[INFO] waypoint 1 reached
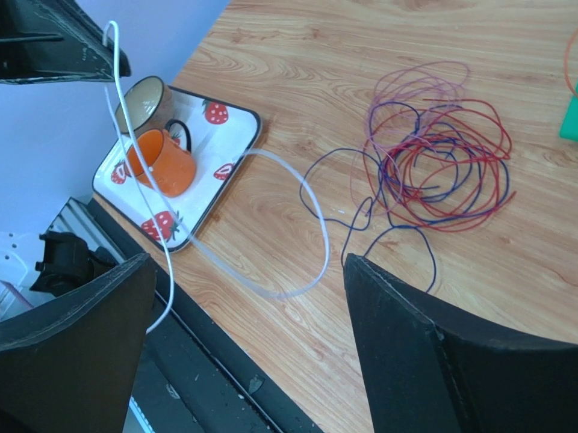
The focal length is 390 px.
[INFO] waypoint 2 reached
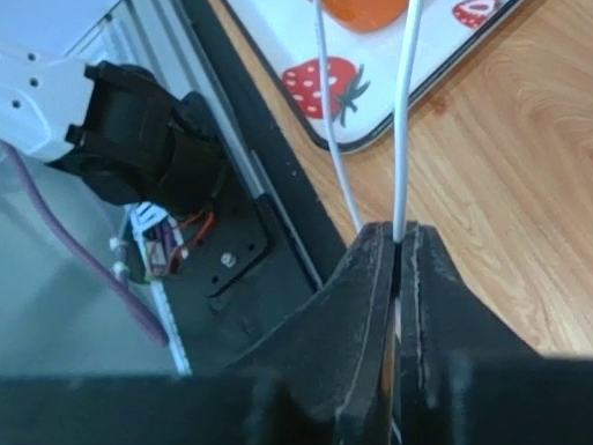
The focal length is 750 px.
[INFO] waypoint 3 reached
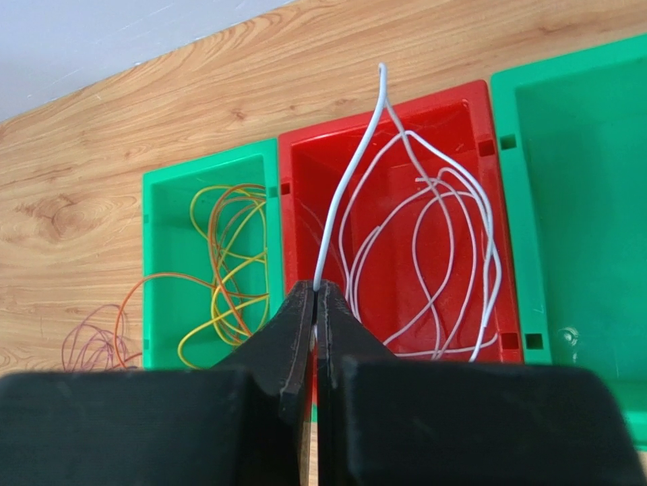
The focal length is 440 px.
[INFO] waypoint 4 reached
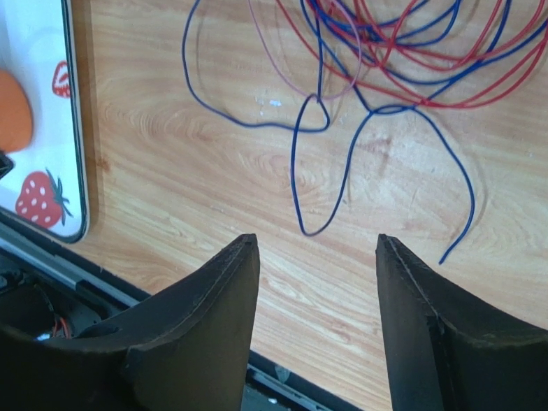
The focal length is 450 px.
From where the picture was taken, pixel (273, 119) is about 0.302 m away.
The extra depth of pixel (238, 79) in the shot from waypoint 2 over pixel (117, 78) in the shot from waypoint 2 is 0.171 m.
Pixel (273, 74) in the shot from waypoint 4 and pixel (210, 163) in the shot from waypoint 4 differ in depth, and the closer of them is pixel (273, 74) in the shot from waypoint 4.
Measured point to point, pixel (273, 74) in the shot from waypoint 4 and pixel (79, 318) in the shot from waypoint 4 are 0.367 m apart.
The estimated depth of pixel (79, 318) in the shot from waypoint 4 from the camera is 0.511 m.
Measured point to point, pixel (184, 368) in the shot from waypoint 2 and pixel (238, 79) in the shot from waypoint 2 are 0.266 m apart.
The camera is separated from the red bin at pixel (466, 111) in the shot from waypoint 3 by 0.220 m.
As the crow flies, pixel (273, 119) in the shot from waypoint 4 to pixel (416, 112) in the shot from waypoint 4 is 0.101 m.
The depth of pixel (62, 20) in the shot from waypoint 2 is 0.847 m.
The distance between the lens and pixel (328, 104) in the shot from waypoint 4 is 0.276 m.
